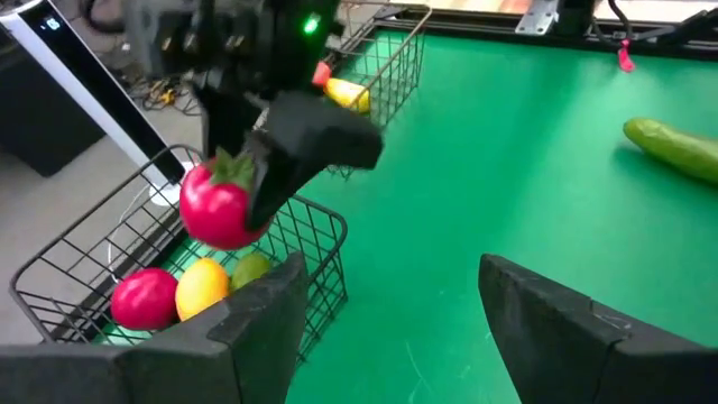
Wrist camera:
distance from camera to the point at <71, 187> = 208.2cm
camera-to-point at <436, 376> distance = 33.2cm
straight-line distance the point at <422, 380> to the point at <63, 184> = 256.4cm
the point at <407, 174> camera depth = 49.9cm
